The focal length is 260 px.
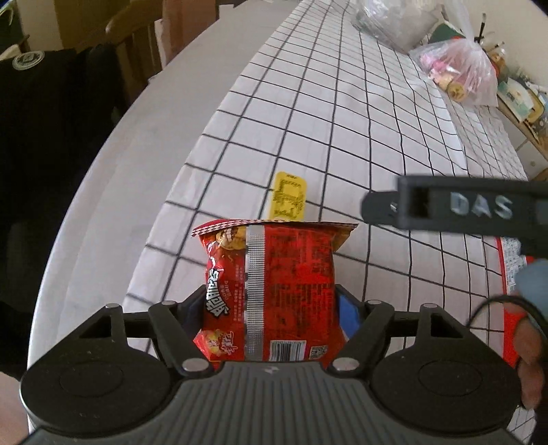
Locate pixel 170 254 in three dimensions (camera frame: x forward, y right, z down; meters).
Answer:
(0.170, -0.071, 0.019)

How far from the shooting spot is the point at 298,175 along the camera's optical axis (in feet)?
0.722

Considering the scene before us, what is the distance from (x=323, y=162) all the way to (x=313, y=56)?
9.09 inches

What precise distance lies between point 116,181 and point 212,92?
0.472ft

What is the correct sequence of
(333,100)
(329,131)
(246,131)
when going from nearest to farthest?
(246,131) < (329,131) < (333,100)

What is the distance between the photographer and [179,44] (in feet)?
1.689

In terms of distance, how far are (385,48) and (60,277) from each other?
27.69 inches

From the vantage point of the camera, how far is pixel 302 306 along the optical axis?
0.122 metres

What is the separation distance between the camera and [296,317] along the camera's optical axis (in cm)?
12.0

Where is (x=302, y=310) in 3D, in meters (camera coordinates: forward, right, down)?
(0.122, 0.016, 0.041)

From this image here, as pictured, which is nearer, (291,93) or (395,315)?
(395,315)

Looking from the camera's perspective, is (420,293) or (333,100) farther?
(333,100)

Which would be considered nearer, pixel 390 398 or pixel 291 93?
pixel 390 398

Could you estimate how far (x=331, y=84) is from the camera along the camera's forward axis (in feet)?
0.993

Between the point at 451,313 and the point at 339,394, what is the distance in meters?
0.219

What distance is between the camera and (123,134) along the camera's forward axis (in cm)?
20.6

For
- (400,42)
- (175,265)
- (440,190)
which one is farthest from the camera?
(400,42)

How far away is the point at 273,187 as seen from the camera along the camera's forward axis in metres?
0.195

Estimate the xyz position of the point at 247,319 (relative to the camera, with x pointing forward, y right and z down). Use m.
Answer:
(0.119, -0.012, 0.045)

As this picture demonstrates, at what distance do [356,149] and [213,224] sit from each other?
18.7 centimetres

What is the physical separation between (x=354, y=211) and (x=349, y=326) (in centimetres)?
12.8

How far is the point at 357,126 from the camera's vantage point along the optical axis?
0.270 m

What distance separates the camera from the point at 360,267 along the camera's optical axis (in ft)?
0.637
